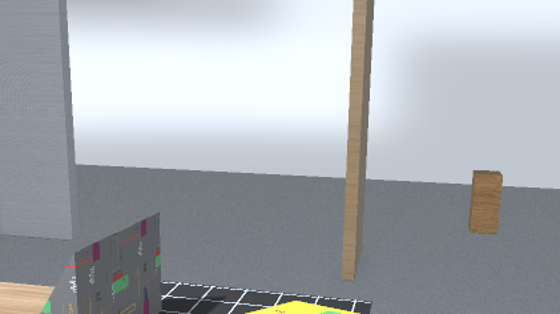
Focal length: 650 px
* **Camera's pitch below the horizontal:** 9 degrees
